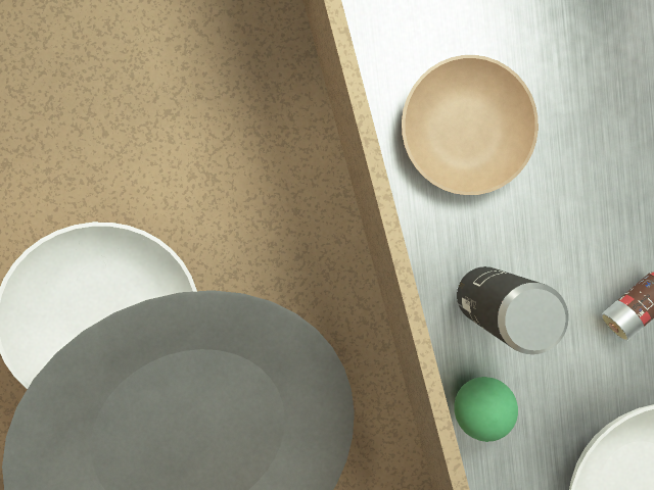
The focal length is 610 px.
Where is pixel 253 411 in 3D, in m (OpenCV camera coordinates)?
(-0.061, 0.141, 0.520)

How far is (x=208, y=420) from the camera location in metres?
0.508

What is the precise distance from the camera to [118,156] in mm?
548

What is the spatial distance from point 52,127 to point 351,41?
30.2cm

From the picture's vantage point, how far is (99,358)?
0.455 m

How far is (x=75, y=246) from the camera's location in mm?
492

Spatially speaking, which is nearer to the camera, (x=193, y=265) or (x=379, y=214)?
(x=379, y=214)

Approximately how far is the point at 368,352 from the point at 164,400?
0.184m

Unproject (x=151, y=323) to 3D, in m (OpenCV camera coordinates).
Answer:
(-0.129, 0.058, 0.458)

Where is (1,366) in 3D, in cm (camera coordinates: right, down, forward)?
(-28.7, 10.8, 55.6)

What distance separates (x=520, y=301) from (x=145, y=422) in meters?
0.304

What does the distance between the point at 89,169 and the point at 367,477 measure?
1.235 feet

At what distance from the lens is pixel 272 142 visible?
55.1cm

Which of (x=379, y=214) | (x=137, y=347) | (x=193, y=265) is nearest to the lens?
(x=379, y=214)

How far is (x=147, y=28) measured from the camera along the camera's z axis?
1.780ft

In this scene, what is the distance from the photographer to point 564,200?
0.564 m

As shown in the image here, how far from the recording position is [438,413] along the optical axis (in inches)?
15.70

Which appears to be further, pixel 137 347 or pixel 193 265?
pixel 193 265

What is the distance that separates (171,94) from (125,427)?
28.2cm

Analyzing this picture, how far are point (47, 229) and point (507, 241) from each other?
0.415 m

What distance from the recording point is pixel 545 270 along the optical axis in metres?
0.567

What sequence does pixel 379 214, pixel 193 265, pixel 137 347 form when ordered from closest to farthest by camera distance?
1. pixel 379 214
2. pixel 137 347
3. pixel 193 265
